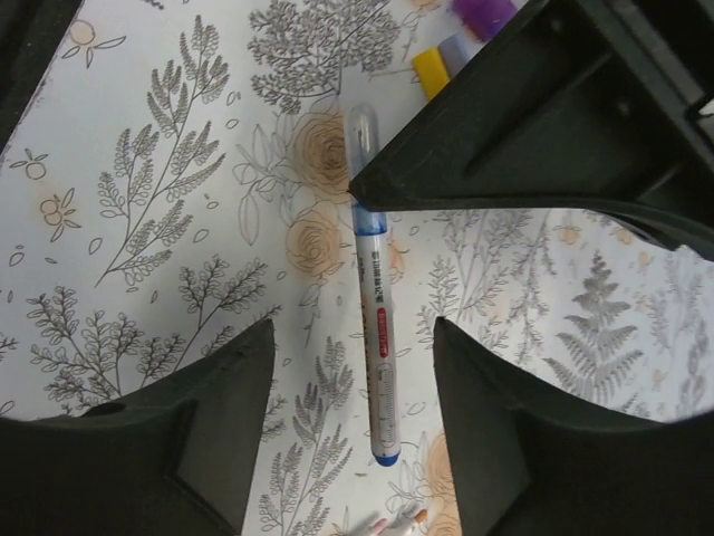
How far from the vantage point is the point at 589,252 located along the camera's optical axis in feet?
0.925

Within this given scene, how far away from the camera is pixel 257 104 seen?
183mm

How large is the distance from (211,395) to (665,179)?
5.23 inches

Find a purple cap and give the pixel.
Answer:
[482,15]

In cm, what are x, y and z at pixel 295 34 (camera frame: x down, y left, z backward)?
(-10.4, 2.7, -19.0)

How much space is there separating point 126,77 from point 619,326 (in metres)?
0.318

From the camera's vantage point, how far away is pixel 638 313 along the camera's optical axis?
0.308m

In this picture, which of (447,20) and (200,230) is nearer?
(200,230)

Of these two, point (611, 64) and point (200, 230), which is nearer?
point (611, 64)

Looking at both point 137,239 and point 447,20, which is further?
point 447,20

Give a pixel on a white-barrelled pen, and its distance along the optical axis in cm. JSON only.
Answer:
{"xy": [376, 345], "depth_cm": 15.1}

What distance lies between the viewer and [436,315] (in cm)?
22.7

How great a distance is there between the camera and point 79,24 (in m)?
0.154

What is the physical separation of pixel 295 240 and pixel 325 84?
2.84 inches

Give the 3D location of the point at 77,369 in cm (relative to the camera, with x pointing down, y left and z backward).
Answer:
(3.4, 10.0, -15.5)

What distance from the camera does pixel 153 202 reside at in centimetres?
16.5

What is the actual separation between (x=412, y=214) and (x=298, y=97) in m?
0.077

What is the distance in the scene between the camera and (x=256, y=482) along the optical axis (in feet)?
0.606

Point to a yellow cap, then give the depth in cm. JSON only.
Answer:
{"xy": [430, 67], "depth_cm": 21.4}

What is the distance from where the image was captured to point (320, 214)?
19.6 centimetres
